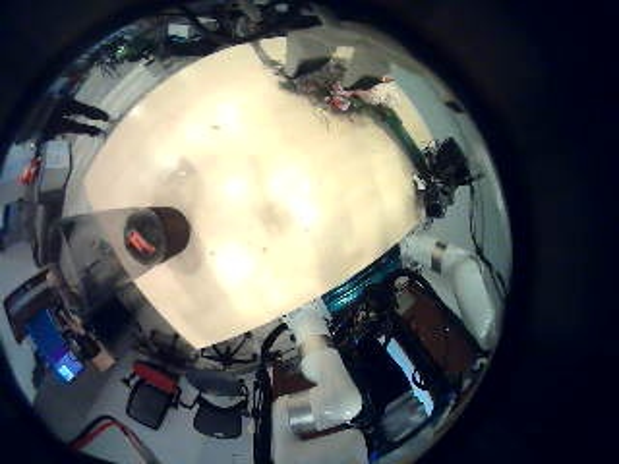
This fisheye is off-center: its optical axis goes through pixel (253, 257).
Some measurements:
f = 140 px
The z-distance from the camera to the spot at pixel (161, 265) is 13.7 in.
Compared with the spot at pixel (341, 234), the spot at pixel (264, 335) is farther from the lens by 41.7 in.
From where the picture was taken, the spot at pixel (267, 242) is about 12.4 in away.
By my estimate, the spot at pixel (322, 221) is 11.6 in from the camera.
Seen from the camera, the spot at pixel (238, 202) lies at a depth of 11.5 in.
